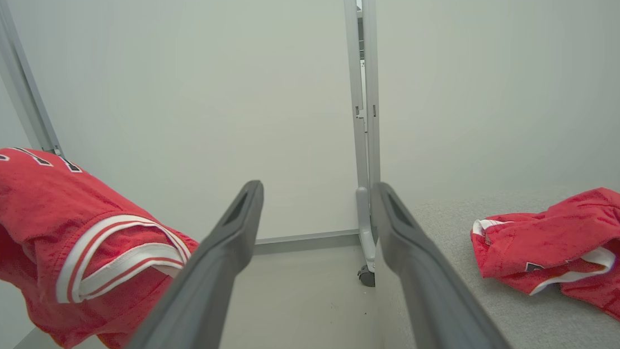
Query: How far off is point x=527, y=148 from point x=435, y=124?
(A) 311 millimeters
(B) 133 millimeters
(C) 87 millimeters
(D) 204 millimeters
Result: (A) 311 millimeters
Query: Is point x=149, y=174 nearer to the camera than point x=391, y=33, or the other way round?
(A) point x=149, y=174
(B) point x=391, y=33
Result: (B) point x=391, y=33
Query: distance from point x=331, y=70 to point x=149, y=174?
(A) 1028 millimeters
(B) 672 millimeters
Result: (B) 672 millimeters
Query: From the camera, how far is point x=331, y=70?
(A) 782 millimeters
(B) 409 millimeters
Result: (A) 782 millimeters
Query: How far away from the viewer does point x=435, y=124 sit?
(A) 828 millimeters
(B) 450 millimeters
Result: (A) 828 millimeters
